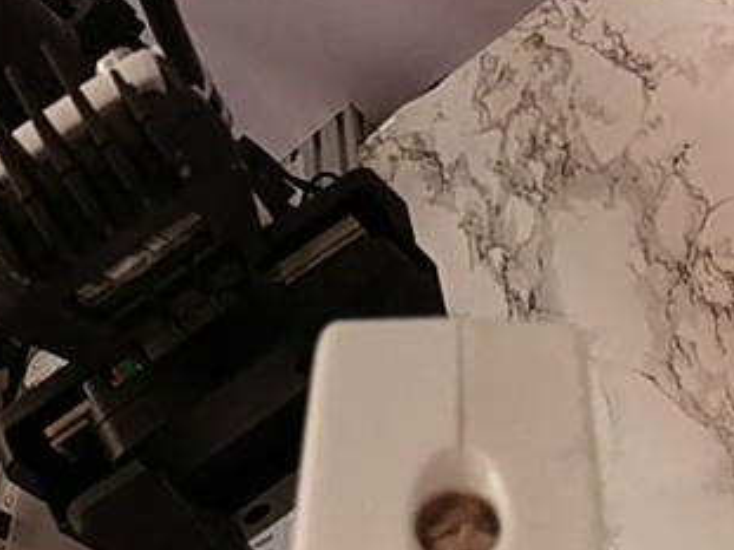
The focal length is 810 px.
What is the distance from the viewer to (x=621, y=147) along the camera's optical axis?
1.515 feet

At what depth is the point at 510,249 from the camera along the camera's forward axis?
48.4 cm

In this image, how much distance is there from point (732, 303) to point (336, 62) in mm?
467

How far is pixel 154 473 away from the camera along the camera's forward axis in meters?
0.145

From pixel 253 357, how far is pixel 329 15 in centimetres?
59.0

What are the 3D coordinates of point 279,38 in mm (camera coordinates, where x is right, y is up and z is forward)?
(-80, 210, 705)

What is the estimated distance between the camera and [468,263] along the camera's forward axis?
0.504m

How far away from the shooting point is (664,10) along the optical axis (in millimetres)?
505

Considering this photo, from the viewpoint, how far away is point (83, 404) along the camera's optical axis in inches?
6.27

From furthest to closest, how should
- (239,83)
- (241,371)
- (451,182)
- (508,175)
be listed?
(239,83) → (451,182) → (508,175) → (241,371)

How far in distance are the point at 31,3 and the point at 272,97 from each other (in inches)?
22.84

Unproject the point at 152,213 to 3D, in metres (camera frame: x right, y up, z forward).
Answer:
(-0.027, 0.007, 0.098)

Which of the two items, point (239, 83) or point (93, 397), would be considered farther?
point (239, 83)

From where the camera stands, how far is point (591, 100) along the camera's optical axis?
0.507 metres

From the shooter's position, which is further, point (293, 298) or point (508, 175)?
point (508, 175)

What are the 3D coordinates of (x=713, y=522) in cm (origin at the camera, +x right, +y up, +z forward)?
(13.9, -10.3, 30.0)

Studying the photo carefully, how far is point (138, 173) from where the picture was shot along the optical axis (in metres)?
0.095

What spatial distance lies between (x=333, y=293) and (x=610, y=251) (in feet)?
0.994

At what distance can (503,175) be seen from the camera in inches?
20.91

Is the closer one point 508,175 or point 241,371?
point 241,371

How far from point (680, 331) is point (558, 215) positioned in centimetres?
12.9

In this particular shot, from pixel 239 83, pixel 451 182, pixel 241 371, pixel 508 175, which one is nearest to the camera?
pixel 241 371

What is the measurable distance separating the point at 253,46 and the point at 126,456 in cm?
61.2
